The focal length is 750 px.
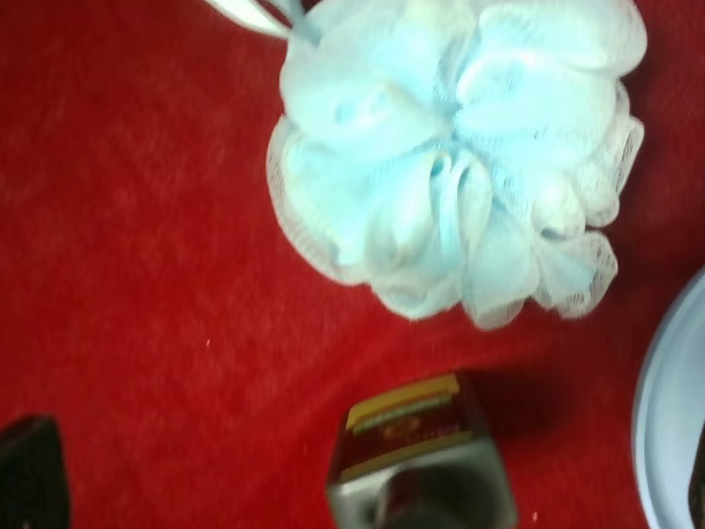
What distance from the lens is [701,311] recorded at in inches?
13.09

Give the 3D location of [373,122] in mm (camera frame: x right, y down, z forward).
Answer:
(7, -48, 255)

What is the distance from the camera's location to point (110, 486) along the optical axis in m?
0.37

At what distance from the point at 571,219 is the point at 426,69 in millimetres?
71

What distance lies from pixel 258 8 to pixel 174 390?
0.612 feet

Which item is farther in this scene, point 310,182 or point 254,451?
point 254,451

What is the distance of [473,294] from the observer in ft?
0.86

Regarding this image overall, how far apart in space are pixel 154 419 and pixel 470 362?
0.16 meters

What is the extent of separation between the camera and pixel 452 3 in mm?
258

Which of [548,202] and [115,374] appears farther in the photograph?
[115,374]

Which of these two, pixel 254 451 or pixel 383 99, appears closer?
pixel 383 99

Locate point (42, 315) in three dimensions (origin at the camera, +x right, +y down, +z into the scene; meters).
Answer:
(-0.151, 0.025, 0.370)

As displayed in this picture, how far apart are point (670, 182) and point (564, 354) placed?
0.299 ft

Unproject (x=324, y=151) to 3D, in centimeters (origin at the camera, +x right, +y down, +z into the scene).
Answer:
(-1.0, -4.0, 26.8)

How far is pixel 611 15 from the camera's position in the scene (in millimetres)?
253

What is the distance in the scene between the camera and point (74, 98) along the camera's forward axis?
1.187 feet

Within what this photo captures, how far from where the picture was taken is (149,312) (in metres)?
0.37

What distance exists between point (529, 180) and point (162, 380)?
207 millimetres

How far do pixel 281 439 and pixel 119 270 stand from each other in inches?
4.46

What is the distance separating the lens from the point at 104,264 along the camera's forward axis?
1.200 ft

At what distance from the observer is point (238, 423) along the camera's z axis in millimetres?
366
